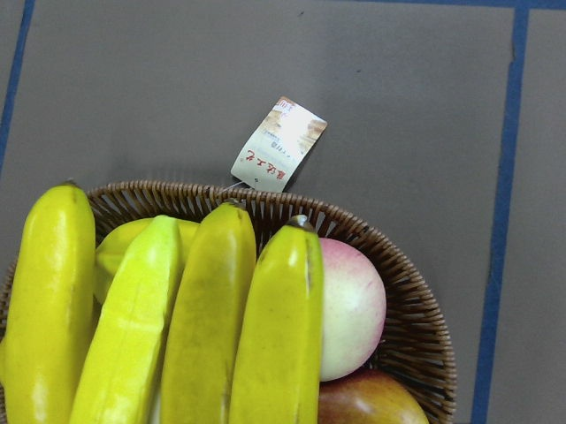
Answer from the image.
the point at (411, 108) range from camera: 29.8 cm
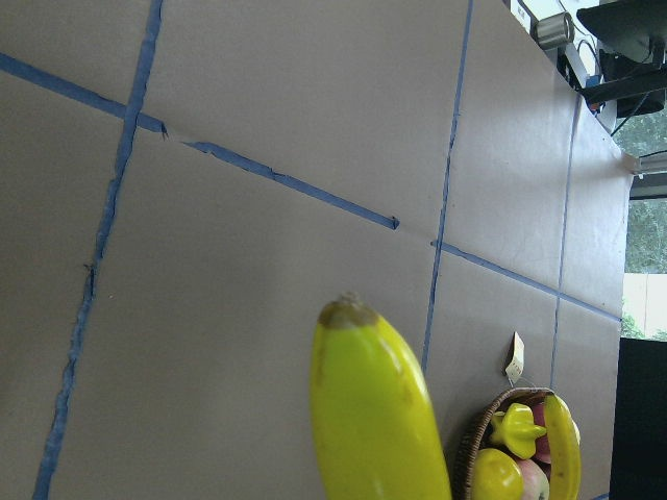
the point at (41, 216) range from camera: 30.0 cm
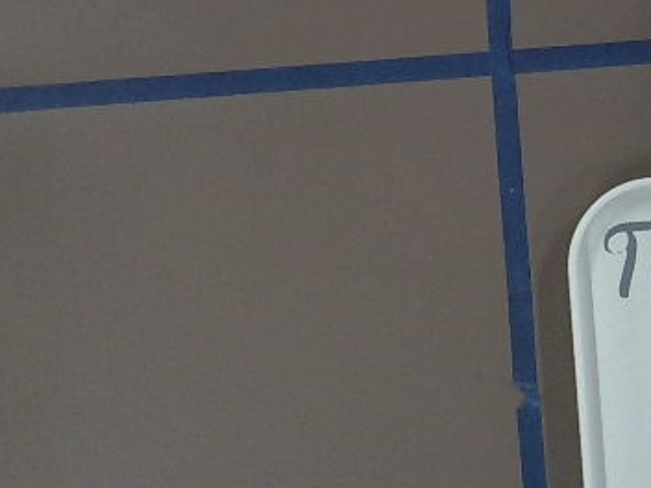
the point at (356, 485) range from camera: 36.1 cm
